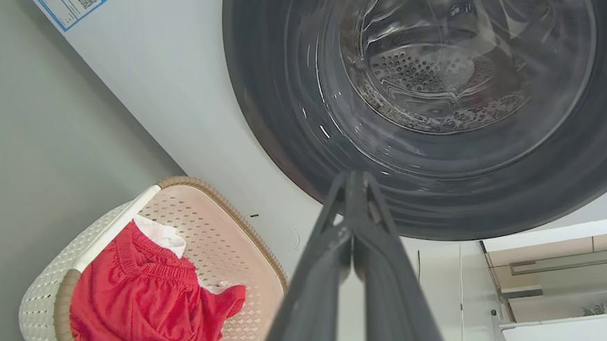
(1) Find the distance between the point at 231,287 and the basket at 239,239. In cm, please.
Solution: about 10.2 cm
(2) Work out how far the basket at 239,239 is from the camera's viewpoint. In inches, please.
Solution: about 19.0 in
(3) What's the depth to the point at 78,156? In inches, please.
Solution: about 19.1 in
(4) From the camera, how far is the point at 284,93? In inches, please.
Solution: about 15.8 in
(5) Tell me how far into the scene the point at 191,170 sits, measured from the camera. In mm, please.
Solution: about 555 mm
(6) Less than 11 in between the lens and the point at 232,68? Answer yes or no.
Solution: no
